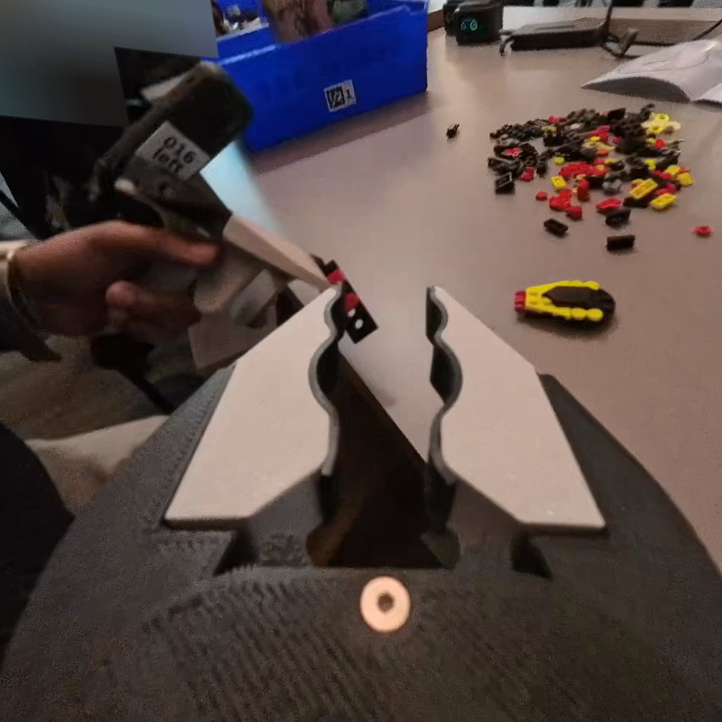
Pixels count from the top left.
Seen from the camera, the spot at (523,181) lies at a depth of three hundred thirty-four millimetres.
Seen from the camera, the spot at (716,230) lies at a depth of two hundred forty-three millimetres.
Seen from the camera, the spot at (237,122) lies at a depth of two hundred seventy-eight millimetres.
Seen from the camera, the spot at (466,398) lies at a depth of eighty-six millimetres.
